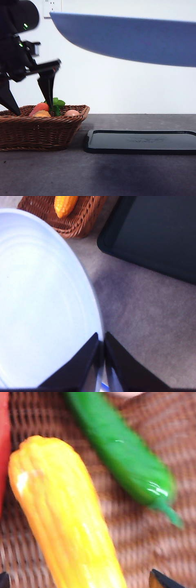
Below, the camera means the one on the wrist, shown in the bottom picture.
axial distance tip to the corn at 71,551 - 1.9 cm
